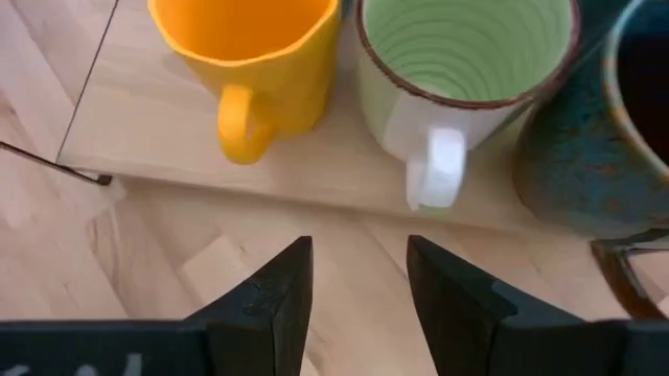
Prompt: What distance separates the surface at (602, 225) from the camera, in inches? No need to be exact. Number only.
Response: 6

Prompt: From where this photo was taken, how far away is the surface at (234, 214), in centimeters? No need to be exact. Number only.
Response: 27

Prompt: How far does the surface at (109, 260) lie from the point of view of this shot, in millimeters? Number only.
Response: 267

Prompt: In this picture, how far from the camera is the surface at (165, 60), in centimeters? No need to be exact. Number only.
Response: 26

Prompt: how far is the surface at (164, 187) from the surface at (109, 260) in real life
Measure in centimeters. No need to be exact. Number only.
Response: 7

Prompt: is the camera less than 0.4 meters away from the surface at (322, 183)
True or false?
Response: true

